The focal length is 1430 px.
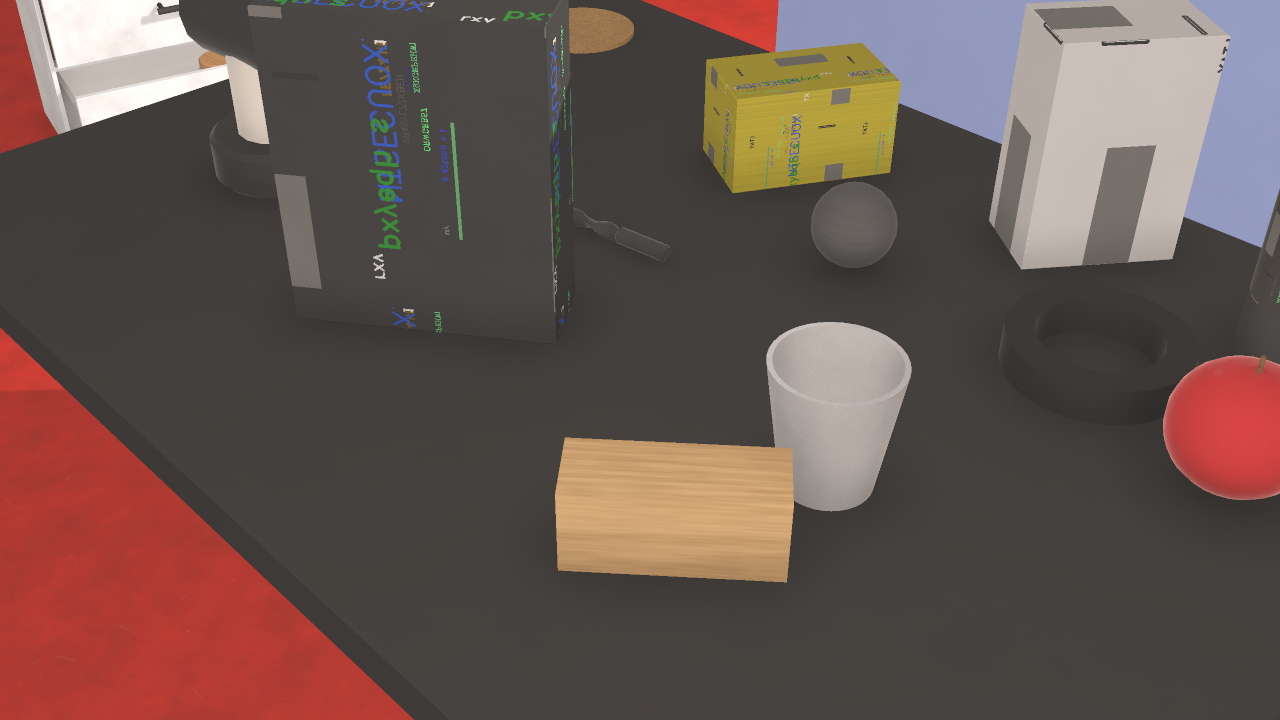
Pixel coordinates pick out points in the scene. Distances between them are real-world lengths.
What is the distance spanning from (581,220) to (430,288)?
157 mm

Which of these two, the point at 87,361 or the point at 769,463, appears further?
the point at 87,361

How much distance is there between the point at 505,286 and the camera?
33.87 inches

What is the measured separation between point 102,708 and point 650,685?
103.5cm

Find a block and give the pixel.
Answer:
(674, 509)

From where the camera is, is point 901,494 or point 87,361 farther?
point 87,361

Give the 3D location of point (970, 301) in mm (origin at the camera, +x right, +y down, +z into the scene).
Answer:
(214, -38, 923)

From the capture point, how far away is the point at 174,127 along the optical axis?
1117 mm

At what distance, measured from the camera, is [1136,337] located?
87.8 cm

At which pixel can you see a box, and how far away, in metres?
(1104, 130), 0.899 metres

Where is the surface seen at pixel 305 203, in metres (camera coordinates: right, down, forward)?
(-0.199, -0.093, 0.850)

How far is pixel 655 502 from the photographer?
0.689m

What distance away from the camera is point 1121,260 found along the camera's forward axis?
960 millimetres

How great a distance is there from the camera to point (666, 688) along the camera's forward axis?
0.657 m

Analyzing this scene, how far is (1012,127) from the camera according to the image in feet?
3.118

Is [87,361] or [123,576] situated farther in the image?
[123,576]

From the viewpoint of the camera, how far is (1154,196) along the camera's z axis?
93.4 centimetres

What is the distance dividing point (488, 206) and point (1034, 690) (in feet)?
1.315

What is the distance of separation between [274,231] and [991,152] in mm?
536
